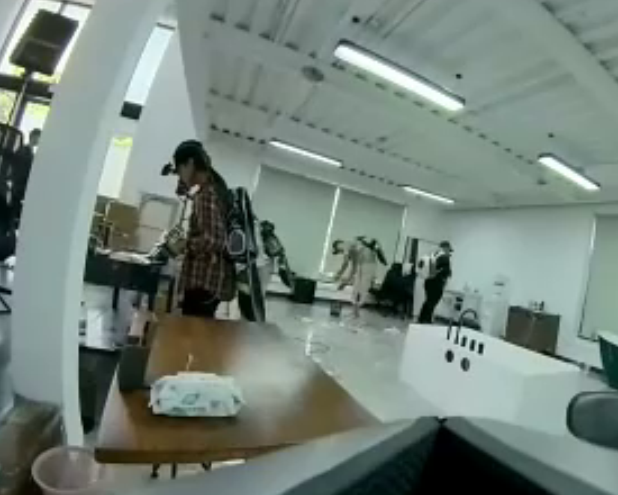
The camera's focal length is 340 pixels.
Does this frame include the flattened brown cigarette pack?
Nope

